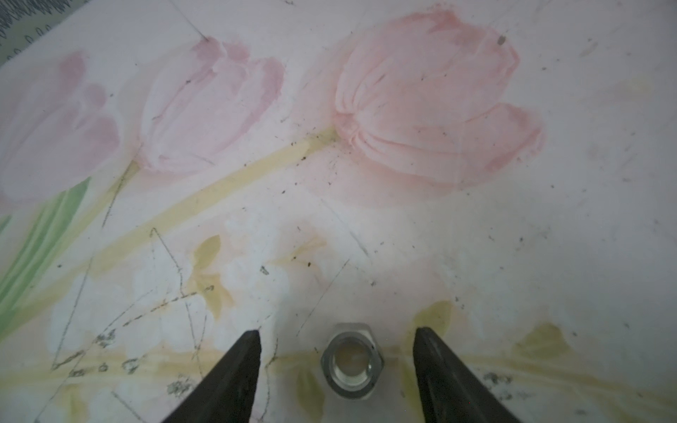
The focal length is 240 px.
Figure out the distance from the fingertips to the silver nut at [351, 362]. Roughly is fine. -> about 0.01 m
